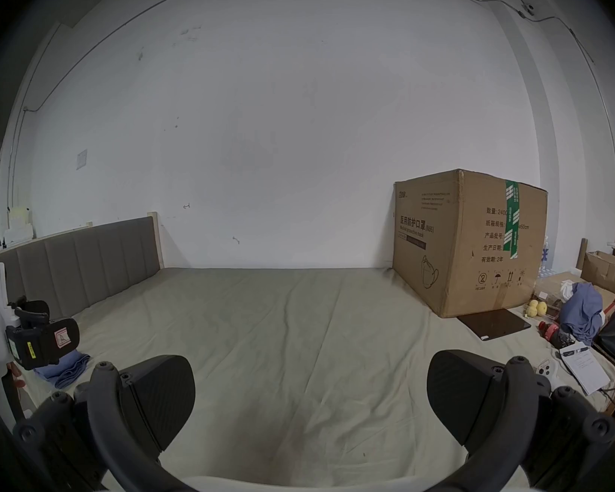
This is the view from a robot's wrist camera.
depth to the spot at pixel [145, 235]: 1.084 m
distance from the spot at pixel [338, 231] to the spot at pixel [224, 225]: 0.675 m
true distance the spot at pixel [145, 235] to the spot at pixel [158, 142]: 0.634 m
the spot at pixel [136, 272] z-depth: 0.981 m
the spot at pixel [428, 241] camera range: 0.745 m
camera depth of the spot at pixel [158, 142]: 1.107 m
the spot at pixel [224, 225] distance from viewpoint: 1.207 m
camera depth of the spot at pixel [432, 304]: 0.685 m
